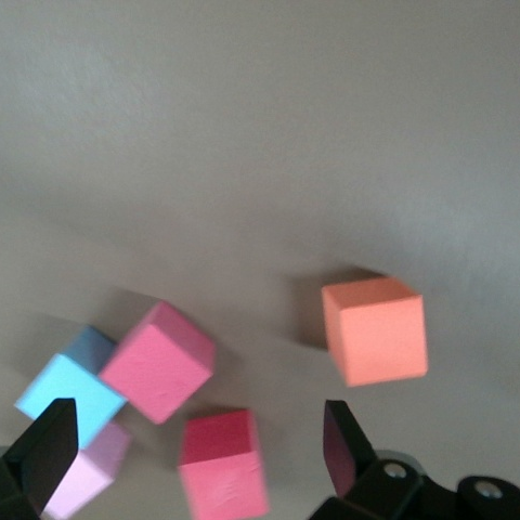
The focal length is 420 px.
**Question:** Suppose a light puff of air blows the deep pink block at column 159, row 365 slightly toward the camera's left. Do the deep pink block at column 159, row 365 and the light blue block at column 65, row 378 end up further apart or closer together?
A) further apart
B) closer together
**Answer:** B)

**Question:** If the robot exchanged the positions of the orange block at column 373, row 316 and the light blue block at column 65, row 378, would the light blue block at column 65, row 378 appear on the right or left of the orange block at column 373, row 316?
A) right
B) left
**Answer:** A)

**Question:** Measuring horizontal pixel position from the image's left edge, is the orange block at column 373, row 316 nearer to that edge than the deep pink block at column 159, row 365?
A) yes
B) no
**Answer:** B)

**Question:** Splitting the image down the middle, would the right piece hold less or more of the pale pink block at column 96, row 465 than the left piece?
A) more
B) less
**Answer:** B)

